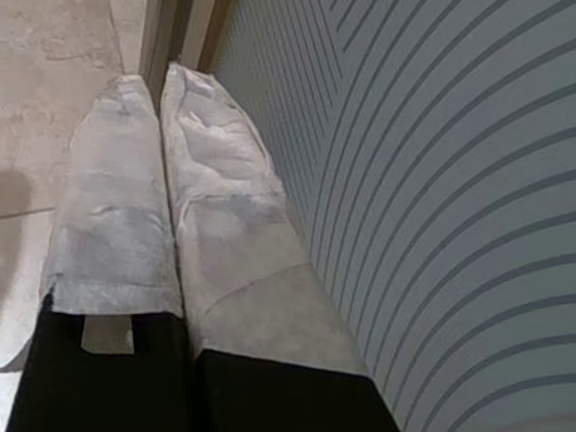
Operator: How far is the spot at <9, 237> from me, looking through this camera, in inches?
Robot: Its depth is about 31 in.
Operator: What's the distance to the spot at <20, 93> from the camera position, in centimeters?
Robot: The spot at <20, 93> sits about 82 cm away.
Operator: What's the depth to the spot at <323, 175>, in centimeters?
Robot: About 46 cm.
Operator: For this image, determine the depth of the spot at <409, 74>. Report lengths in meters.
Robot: Its depth is about 0.34 m.
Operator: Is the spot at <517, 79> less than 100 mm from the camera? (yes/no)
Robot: no
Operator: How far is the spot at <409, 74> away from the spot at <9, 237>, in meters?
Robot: Just about 0.55 m.
